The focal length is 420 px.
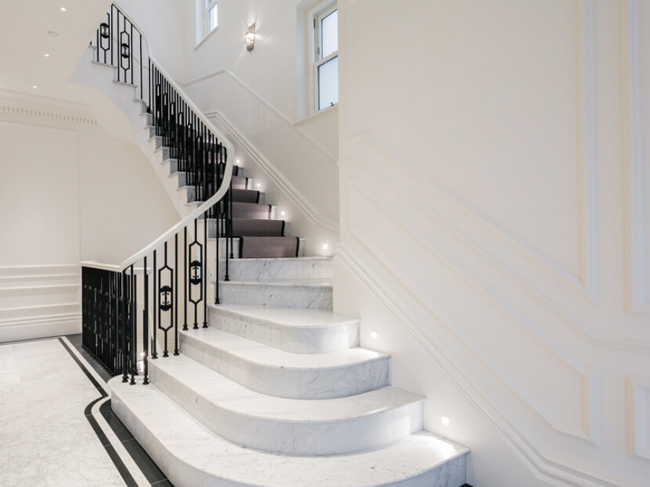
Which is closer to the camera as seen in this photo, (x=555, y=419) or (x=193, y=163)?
(x=555, y=419)

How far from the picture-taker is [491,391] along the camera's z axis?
6.93 ft

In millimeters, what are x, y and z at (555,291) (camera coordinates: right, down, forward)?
(996, 211, 1926)

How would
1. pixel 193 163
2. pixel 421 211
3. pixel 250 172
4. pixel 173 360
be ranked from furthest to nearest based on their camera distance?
pixel 250 172 → pixel 193 163 → pixel 173 360 → pixel 421 211

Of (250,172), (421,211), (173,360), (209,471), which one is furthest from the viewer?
(250,172)

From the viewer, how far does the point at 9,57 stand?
3834mm

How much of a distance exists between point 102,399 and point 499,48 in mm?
3646

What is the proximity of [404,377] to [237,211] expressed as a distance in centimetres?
279

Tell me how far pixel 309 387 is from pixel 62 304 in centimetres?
463

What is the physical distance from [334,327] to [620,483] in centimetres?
146

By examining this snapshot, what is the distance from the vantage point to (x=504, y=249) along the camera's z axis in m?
2.09

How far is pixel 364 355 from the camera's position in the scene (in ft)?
8.39

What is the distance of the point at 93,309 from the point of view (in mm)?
4447

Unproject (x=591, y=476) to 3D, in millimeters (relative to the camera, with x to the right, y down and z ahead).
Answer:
(1074, 948, 1809)

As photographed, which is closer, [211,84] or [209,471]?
[209,471]

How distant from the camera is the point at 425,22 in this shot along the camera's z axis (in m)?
2.43

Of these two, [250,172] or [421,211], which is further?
[250,172]

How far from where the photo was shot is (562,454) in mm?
1897

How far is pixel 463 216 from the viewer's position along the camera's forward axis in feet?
7.37

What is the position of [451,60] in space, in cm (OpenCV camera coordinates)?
(67, -98, 232)

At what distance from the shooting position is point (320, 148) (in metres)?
4.42

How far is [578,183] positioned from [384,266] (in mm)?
1103

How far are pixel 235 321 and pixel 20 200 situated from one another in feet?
13.2
